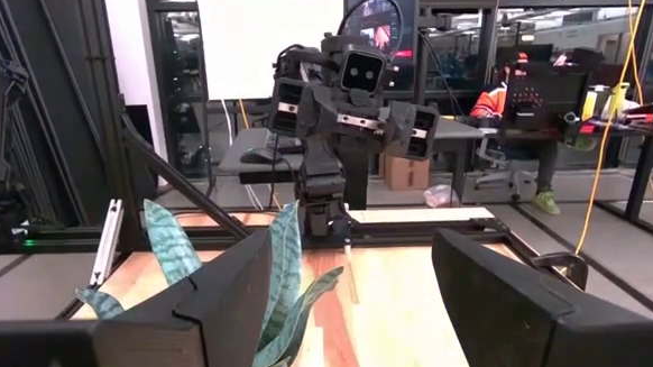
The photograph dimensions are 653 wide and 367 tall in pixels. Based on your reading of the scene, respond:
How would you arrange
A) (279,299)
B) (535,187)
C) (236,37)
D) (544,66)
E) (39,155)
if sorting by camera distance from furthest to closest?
1. (535,187)
2. (236,37)
3. (39,155)
4. (544,66)
5. (279,299)

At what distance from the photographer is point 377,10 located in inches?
45.31

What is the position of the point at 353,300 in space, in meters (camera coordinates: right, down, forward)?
(0.041, 0.174, 0.544)

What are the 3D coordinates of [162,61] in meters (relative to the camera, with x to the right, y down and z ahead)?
(-1.503, -1.117, 3.287)

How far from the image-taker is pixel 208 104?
314.4 centimetres

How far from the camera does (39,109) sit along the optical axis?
2219mm

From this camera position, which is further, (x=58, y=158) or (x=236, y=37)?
(x=236, y=37)

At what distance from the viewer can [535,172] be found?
11.043 ft

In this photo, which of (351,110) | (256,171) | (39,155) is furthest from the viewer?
(39,155)

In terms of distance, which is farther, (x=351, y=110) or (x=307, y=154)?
(x=307, y=154)

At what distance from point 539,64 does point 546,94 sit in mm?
183

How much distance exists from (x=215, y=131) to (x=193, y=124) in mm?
279

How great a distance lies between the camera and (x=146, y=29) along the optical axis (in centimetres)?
304.9

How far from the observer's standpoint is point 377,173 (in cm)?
354.4

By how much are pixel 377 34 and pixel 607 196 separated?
3.047 metres

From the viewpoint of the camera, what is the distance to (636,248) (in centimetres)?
234.1

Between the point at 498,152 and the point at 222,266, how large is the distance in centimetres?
366.1

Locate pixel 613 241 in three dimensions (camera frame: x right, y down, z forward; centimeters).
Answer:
(192.1, 39.2, 244.3)

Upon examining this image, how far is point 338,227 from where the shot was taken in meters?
0.704

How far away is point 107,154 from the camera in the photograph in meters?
0.619

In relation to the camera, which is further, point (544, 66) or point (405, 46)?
point (544, 66)

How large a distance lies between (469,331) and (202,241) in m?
0.674

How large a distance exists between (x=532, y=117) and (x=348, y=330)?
83.03 inches
